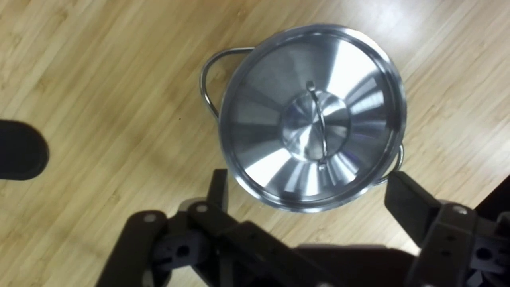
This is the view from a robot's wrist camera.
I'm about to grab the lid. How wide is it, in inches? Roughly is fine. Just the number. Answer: 5
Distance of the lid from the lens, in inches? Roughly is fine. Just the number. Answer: 7
